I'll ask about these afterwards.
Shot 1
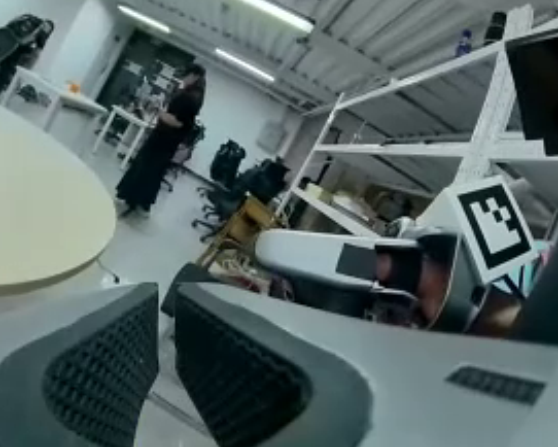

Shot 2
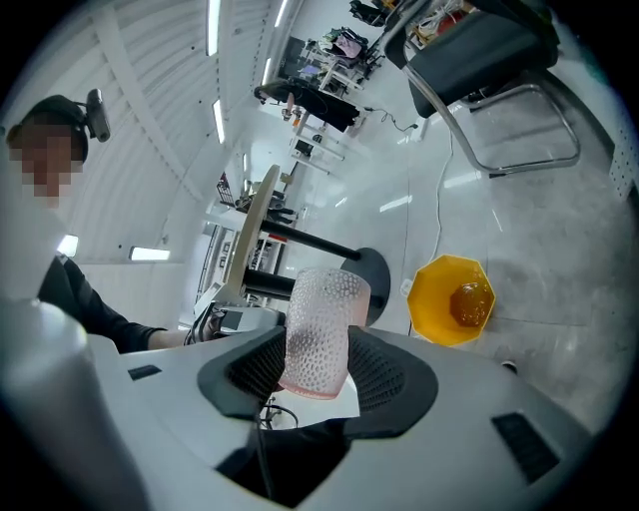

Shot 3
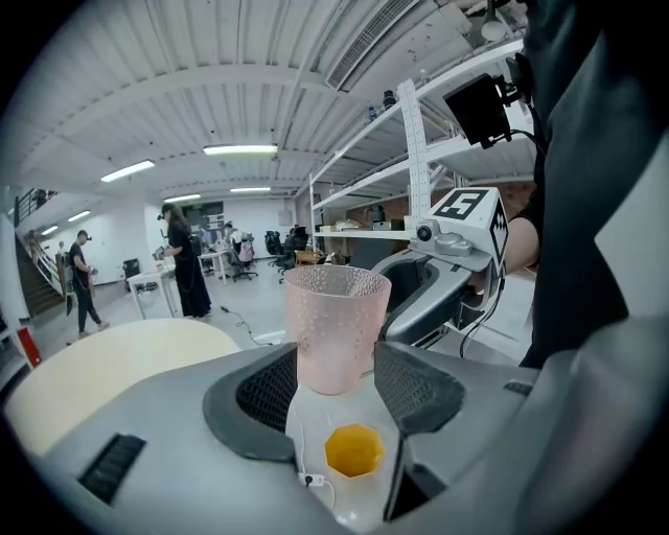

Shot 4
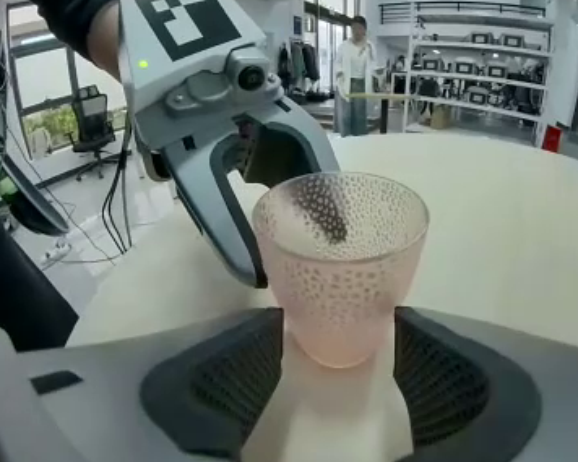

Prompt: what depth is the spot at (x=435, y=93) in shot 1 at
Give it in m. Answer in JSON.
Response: {"value_m": 1.73}

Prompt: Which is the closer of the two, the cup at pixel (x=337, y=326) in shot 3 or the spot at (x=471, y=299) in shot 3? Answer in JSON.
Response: {"value": "cup at pixel (x=337, y=326) in shot 3"}

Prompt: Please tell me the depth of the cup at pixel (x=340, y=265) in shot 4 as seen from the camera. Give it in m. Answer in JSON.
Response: {"value_m": 0.09}

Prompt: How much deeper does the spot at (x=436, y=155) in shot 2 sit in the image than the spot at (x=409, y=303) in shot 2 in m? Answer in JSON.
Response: {"value_m": 0.25}

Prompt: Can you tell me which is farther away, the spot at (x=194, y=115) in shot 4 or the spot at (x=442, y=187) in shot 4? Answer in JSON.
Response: {"value": "spot at (x=442, y=187) in shot 4"}

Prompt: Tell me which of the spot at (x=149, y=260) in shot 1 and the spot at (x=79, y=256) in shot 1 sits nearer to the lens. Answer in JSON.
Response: {"value": "spot at (x=79, y=256) in shot 1"}

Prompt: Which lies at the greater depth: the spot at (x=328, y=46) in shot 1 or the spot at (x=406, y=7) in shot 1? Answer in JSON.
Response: {"value": "spot at (x=328, y=46) in shot 1"}

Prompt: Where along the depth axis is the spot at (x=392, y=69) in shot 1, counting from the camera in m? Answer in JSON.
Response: {"value_m": 3.88}

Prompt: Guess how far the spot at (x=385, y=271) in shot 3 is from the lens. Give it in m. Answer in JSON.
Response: {"value_m": 0.19}

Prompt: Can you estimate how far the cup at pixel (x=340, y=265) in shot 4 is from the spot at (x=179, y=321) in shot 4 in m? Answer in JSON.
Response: {"value_m": 0.17}

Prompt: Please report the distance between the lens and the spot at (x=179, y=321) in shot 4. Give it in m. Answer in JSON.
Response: {"value_m": 0.20}

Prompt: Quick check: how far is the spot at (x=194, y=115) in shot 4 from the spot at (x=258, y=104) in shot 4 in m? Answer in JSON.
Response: {"value_m": 0.05}

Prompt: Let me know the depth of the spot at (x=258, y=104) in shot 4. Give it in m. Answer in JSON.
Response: {"value_m": 0.16}

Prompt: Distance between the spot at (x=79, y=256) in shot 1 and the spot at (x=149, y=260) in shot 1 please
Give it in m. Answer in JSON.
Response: {"value_m": 1.87}

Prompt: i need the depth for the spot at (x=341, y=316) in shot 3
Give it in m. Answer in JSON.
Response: {"value_m": 0.09}

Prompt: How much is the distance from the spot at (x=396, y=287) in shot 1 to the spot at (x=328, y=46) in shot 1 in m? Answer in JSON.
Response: {"value_m": 4.26}

